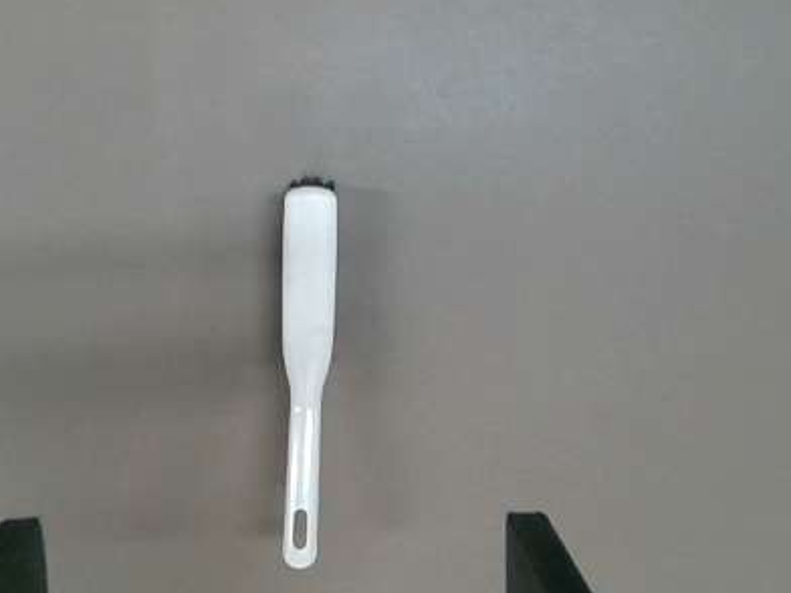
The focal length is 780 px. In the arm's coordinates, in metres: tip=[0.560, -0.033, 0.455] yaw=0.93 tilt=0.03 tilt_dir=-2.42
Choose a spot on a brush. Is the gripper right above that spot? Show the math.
Brush: at (309, 301)
Where the gripper would land: (321, 264)
Gap right in the picture: about -0.009 m
Gap up in the picture: about -0.028 m
Picture right, in the arm's axes = (cos(yaw), sin(yaw)) = (cos(0.93), sin(0.93)) = (0.598, 0.802)
Picture up, in the arm's axes = (-sin(yaw), cos(yaw)) = (-0.802, 0.598)
Move = gap right * picture right + gap up * picture up = -0.009 * (0.598, 0.802) + (-0.028) * (-0.802, 0.598) = (0.017, -0.024) m
New position = tip + move = (0.560, -0.033) + (0.017, -0.024) = (0.577, -0.057) m
Distance to move = sqrt(0.017^2 + (-0.024)^2) = 0.029 m
Lined up (within 0.02 m)? 0.029 >= 0.02, so no
